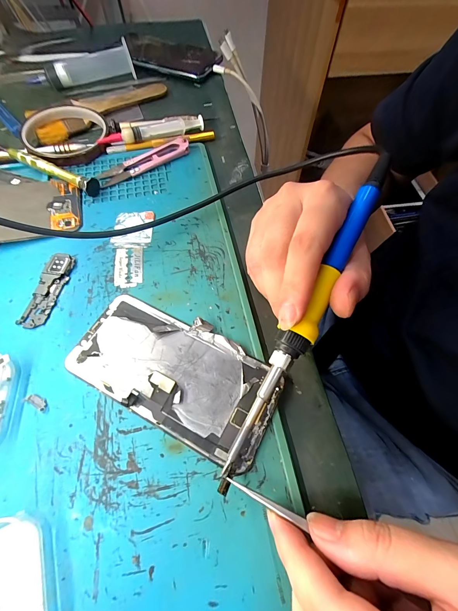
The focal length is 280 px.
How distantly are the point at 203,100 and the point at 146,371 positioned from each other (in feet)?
1.100

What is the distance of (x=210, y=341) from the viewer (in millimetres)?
193

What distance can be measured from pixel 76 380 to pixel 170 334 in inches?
2.65

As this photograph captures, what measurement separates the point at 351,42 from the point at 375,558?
82.8cm

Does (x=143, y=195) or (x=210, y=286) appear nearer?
(x=210, y=286)

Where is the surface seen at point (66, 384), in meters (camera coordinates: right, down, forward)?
(-0.107, 0.052, 0.182)

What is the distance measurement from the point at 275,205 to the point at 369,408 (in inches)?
12.13

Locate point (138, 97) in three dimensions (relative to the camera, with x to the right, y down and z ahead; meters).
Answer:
(-0.110, -0.252, 0.334)

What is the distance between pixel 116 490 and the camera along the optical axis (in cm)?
15.5

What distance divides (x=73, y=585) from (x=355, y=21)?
0.884 meters

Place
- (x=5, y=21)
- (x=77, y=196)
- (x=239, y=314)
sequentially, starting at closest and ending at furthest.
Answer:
(x=239, y=314) → (x=77, y=196) → (x=5, y=21)

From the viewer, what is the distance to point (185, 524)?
0.148 meters

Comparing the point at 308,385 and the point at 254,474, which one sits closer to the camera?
the point at 254,474

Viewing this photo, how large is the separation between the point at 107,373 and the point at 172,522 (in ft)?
0.308

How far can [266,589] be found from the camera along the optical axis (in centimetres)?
13.5

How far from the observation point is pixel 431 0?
55.5 cm

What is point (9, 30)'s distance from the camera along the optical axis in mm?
410

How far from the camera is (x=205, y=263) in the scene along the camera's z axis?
0.227 metres

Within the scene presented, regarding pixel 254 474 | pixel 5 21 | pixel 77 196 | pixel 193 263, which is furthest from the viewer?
pixel 5 21

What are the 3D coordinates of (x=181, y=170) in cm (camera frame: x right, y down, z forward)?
(-4.8, -13.7, 27.9)

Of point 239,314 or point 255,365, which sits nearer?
point 255,365

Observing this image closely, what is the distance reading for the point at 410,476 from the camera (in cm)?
32.6

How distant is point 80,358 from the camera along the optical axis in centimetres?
18.8
